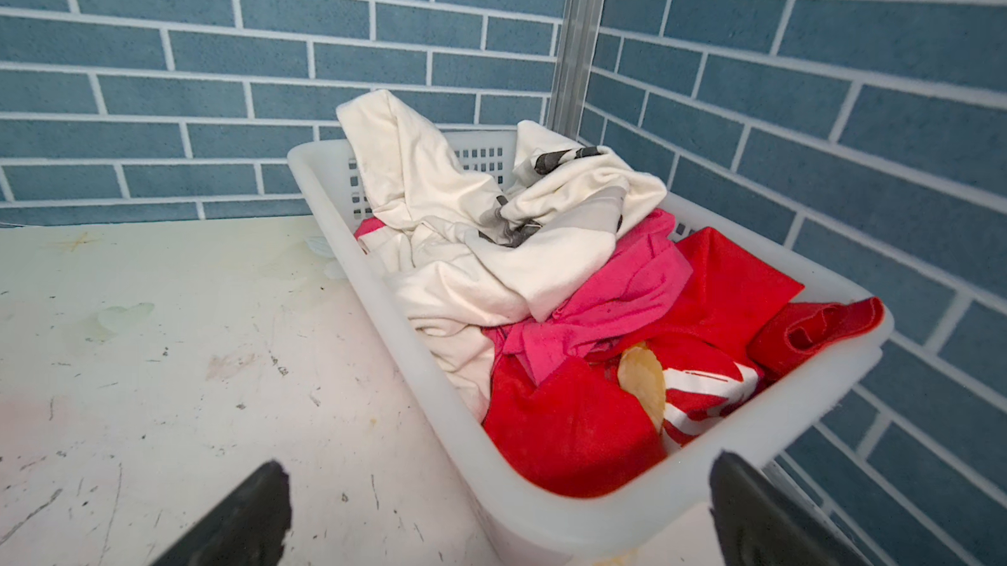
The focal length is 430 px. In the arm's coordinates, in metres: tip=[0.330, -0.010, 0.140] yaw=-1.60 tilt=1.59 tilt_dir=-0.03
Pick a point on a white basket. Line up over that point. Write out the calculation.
White basket: at (539, 526)
Going straight down, the gripper lands: below the image
Gap right in the image ≈ 0.017 m
Gap up in the image ≈ 0.010 m
Image right, in the arm's axes = (cos(yaw), sin(yaw)) = (cos(-1.60), sin(-1.60)) = (-0.029, -1.000)
Image up, in the arm's axes = (-sin(yaw), cos(yaw)) = (1.000, -0.029)
Move = gap right × image right + gap up × image up = 0.017 × (-0.029, -1.000) + 0.010 × (1.000, -0.029) = (0.010, -0.017) m
Goal = tip + move = (0.330, -0.010) + (0.010, -0.017) = (0.340, -0.027) m
Length of the move = √(0.010² + (-0.017)²) = 0.01972 m
Lined up before the move (within 0.02 m)? 0.01972 < 0.02, so yes
